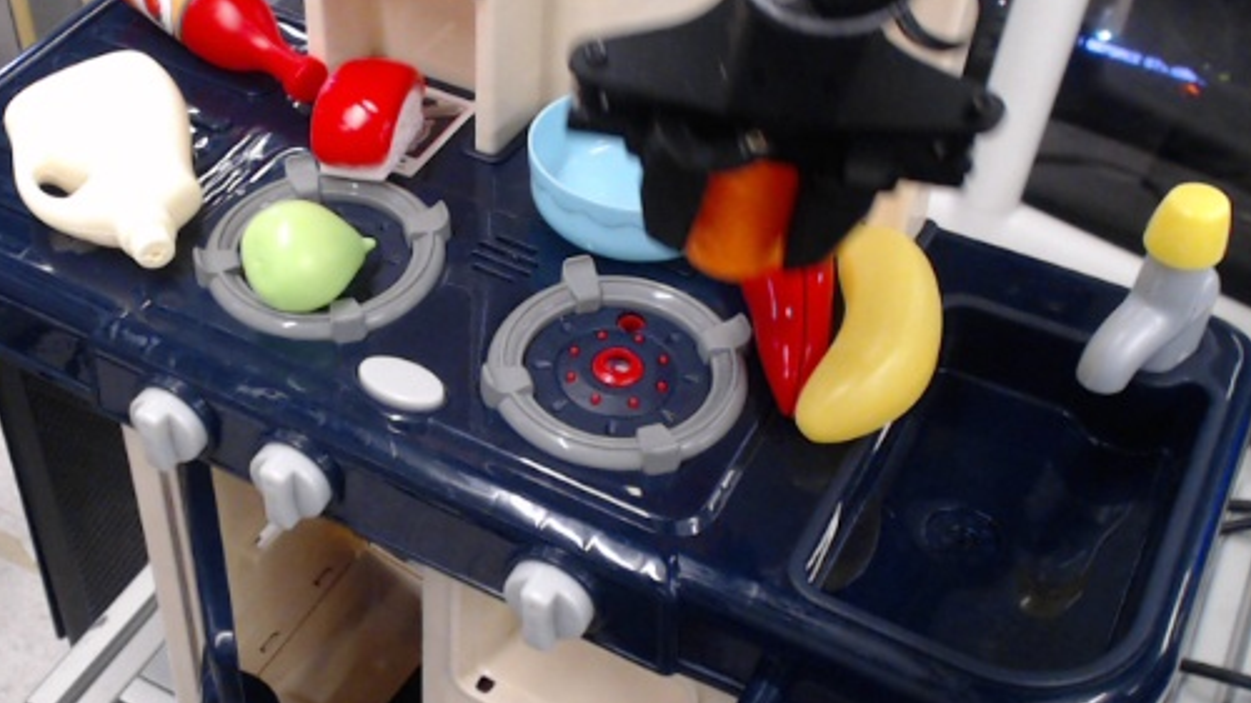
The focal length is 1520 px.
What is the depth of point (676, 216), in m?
0.40
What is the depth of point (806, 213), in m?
0.41
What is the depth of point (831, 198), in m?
0.38
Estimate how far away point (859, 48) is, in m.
0.33
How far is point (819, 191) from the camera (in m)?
0.39
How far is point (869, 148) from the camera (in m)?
0.37
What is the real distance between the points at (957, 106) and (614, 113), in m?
0.08
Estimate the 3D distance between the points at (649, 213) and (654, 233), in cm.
1.0
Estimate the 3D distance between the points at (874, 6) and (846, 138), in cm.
6.5
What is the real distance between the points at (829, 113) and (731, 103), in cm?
2.3
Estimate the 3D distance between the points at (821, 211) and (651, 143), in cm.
4.8
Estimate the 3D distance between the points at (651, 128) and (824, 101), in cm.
4.4
